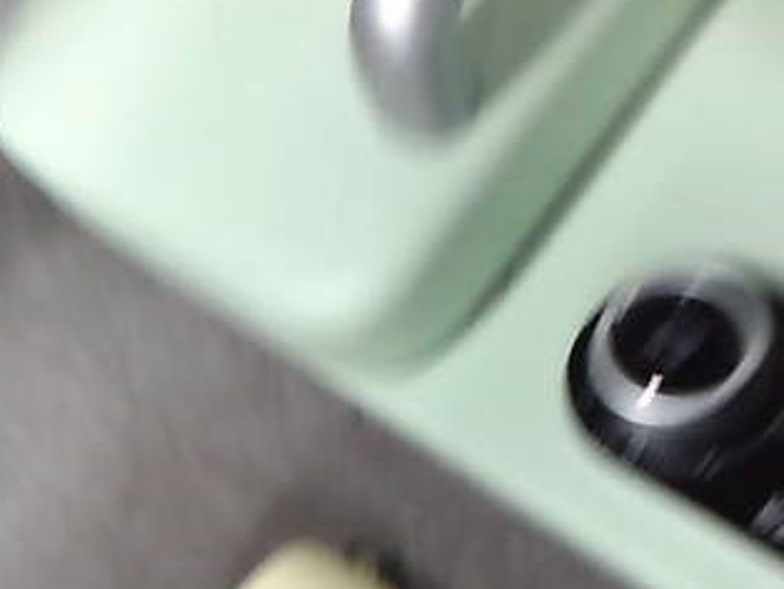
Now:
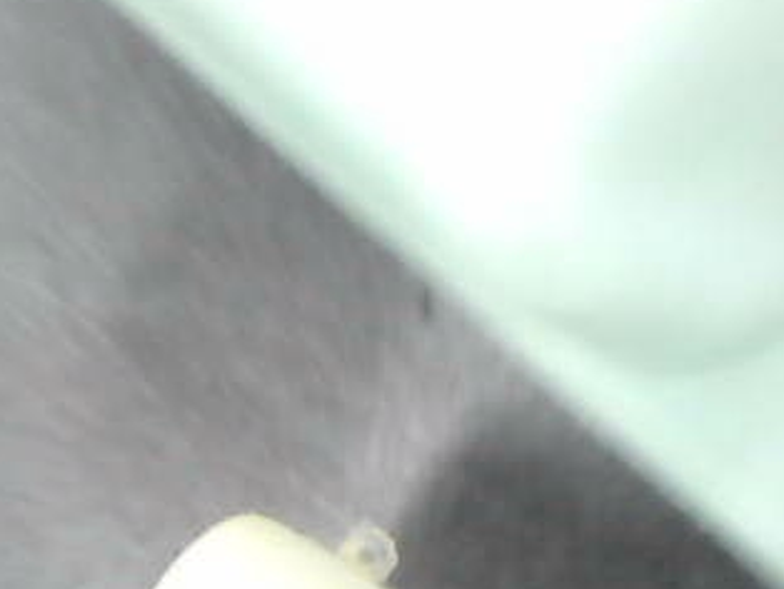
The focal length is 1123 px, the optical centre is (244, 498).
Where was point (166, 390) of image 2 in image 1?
[224, 478]
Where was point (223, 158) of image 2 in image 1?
[253, 354]
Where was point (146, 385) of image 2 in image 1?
[214, 477]
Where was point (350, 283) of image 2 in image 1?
[318, 407]
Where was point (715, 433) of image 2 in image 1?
[415, 397]
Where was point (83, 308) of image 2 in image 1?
[183, 441]
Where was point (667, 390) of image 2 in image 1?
[392, 381]
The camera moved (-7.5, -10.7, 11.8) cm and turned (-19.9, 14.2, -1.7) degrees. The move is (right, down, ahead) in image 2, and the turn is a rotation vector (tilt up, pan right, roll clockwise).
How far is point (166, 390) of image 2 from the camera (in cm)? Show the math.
Match in image 1: (224, 478)
Lens distortion: small
With the camera's turn undone = (224, 478) rotated by (19.9, -14.2, 1.7) degrees = (-70, 53)
Parallax in y = 53 - 390 = -337 px
Pixels from centre = 53 - 498 = -445 px
Depth = (focal length × move down - pixels from centre × move ahead) / parallax = (1123 × (-10.7) - (-445) × 11.8) / (-337) = (-12016.1 - (-5251)) / (-337) = -6765.1 / (-337) = 20.1 cm
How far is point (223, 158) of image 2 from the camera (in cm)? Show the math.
Match in image 1: (253, 354)
Lens distortion: small
With the camera's turn undone = (253, 354) rotated by (19.9, -14.2, 1.7) degrees = (-38, -97)
Parallax in x = -38 - 223 = -261 px
Pixels from centre = -38 - 244 = -282 px
Depth = (focal length × move right - pixels from centre × move ahead) / parallax = (1123 × (-7.5) - (-282) × 11.8) / (-261) = (-8422.5 - (-3327.6)) / (-261) = -5094.9 / (-261) = 19.5 cm
